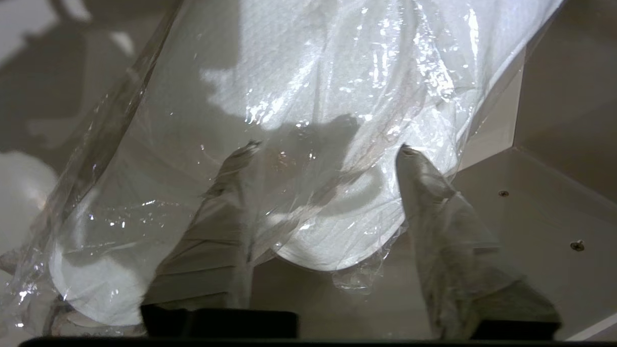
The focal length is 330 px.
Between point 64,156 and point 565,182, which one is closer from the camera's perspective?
point 64,156

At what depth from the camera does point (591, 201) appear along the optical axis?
243 mm

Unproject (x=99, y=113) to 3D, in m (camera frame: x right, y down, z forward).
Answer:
(-0.113, -0.032, 0.173)

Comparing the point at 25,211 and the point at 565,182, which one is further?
the point at 565,182

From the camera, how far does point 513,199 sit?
0.265 metres

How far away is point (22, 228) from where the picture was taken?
0.194m

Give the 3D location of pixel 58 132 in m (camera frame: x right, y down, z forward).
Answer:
(-0.136, -0.022, 0.174)

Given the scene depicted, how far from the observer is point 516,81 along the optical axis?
10.68 inches

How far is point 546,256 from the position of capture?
0.225m

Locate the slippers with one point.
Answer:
(332,83)

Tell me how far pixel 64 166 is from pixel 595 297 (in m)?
0.326

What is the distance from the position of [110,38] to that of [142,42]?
0.015m

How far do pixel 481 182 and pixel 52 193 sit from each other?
12.42 inches

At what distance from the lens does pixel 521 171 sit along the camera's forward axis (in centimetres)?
28.2

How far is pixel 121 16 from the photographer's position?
0.154m

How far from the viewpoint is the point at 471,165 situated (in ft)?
0.992

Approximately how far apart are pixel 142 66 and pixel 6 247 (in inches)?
5.81
